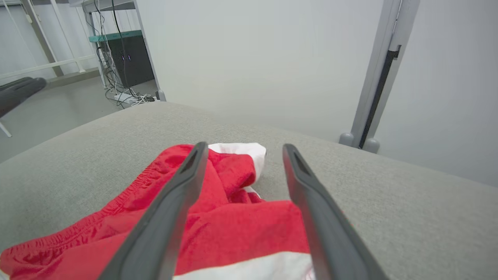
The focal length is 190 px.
### Find the distance between the point at <365, 203> and the garment at <234, 229>.
7.1 inches

### The garment at <234, 229> vs the point at <327, 46>: is the first one nearer the camera?
yes

### Between the point at <363, 167> and the point at <389, 138>, what's closest to the camera?
the point at <363, 167>

### Camera distance of the point at <365, 203>?
9.2 inches

### How far away does the point at <247, 133> sit from the point where this was shot?
15.8 inches

### What depth would a depth sensor at the camera report for the point at <172, 93>?
41.0 inches

